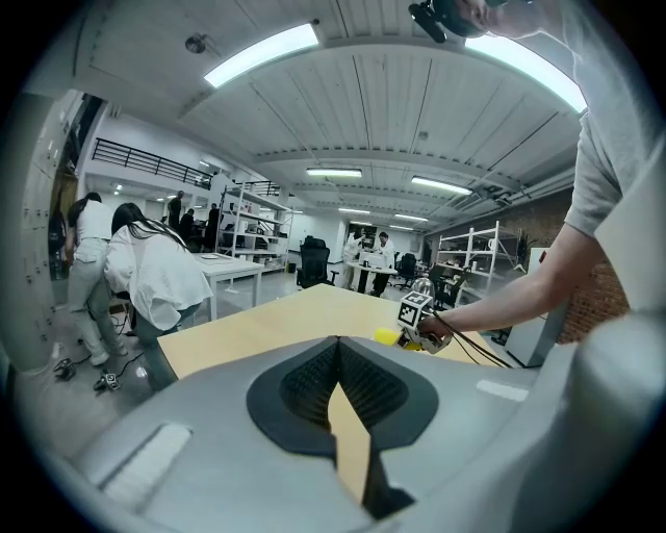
Ranking pixel (431, 163) and the corn cob at (387, 336) by depth, the farther comes out as pixel (431, 163).
The vector from the corn cob at (387, 336) to pixel (303, 227) has a length of 509 centimetres.
Of pixel (219, 255) and pixel (247, 286), the one farther from the camera is pixel (247, 286).
Between pixel (426, 330) and pixel (303, 227), the one that lies farther from the camera is pixel (303, 227).
In this image, the depth of pixel (332, 211) is roughly 494 centimetres.
From where the picture was taken, pixel (239, 263) is about 127 centimetres away.
